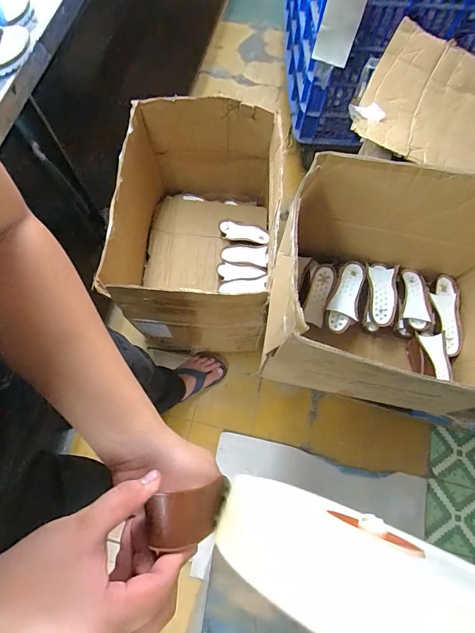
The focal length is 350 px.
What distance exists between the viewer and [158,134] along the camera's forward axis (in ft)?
3.715

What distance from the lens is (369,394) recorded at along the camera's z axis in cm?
88.4

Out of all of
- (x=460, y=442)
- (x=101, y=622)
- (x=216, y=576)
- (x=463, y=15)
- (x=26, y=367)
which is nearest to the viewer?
(x=101, y=622)

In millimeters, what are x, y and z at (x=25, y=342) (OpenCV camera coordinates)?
(-193, 24, 320)

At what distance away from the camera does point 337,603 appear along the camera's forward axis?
0.752ft

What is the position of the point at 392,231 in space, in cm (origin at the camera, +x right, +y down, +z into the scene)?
(37.5, -20.5, 85.3)

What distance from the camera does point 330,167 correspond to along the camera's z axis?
0.725 m

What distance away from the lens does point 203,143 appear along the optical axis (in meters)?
1.224

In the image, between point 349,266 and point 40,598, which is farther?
point 349,266

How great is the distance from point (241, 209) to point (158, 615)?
4.502 ft

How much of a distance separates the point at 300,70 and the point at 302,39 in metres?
0.110

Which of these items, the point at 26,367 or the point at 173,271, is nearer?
the point at 26,367

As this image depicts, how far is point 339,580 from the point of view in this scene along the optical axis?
0.788ft

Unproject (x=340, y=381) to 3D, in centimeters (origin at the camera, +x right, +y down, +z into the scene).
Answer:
(23.7, 15.0, 80.7)

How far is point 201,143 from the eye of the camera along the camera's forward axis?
122.5cm

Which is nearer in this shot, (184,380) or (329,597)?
(329,597)

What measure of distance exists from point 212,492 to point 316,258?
2.645 ft

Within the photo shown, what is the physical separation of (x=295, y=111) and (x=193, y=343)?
1.050 m

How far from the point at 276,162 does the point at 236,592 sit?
115.3cm

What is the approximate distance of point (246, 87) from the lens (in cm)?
181.3

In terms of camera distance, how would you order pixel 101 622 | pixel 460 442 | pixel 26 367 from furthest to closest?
pixel 460 442
pixel 26 367
pixel 101 622

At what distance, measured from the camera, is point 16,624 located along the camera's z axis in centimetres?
23.8

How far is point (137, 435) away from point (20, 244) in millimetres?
203
